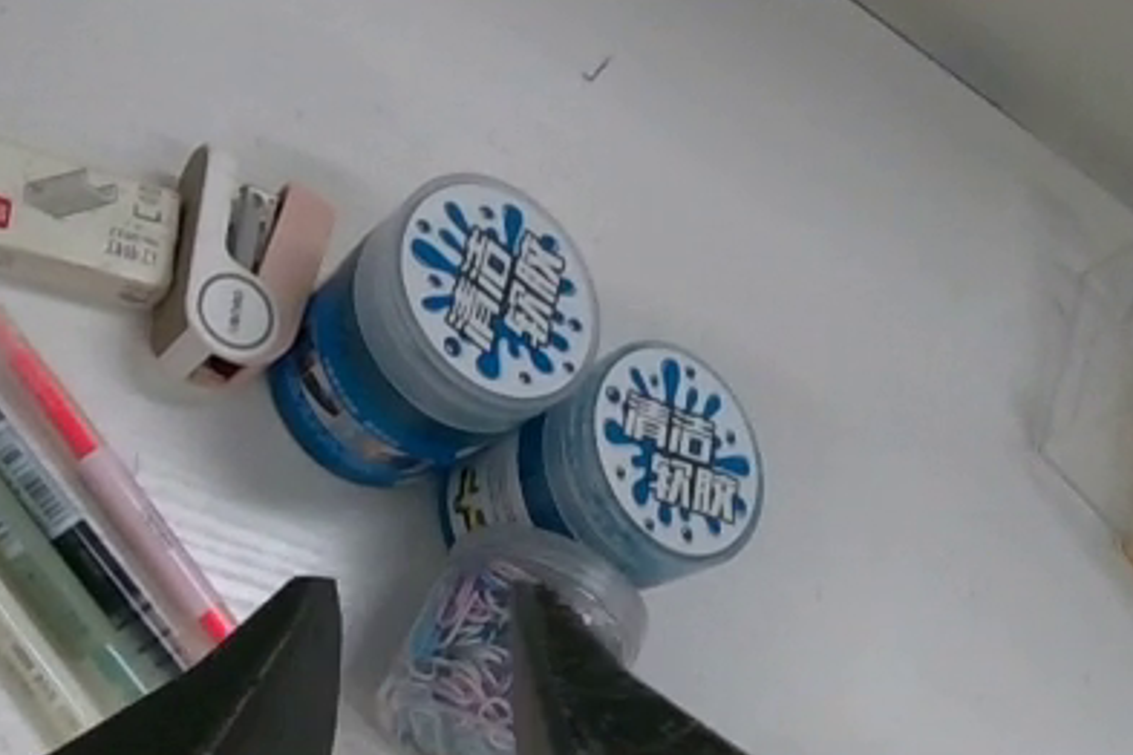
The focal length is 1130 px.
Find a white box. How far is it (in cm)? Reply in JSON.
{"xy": [47, 220], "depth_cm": 27.6}
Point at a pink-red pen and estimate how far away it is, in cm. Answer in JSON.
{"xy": [197, 615], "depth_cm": 27.8}
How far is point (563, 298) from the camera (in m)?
0.291
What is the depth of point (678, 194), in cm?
44.5
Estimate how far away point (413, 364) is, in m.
0.266
